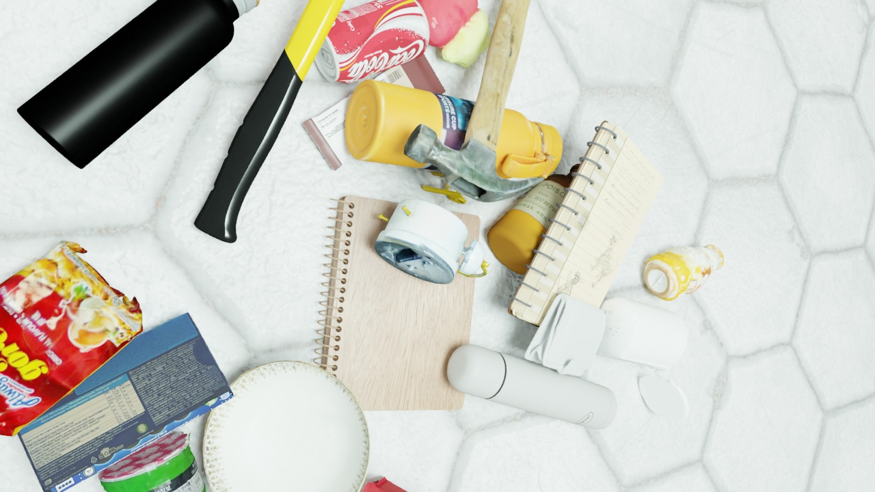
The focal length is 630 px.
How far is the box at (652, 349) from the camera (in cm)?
76.9
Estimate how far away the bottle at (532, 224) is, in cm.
71.0
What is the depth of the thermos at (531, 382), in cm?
69.3
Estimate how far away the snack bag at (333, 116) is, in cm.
64.1
